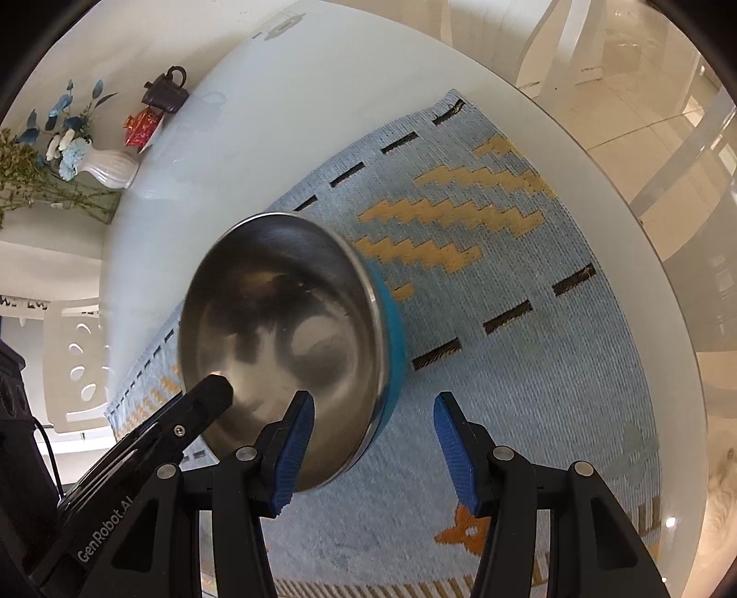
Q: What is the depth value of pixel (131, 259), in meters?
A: 0.317 meters
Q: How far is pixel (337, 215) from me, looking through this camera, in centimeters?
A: 16.1 centimeters
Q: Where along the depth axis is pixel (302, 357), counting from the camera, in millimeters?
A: 149 millimeters
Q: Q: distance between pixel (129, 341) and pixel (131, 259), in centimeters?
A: 13.3 centimeters
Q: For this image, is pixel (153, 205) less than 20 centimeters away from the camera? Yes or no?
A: no
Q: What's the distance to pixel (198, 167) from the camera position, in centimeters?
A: 24.8 centimeters
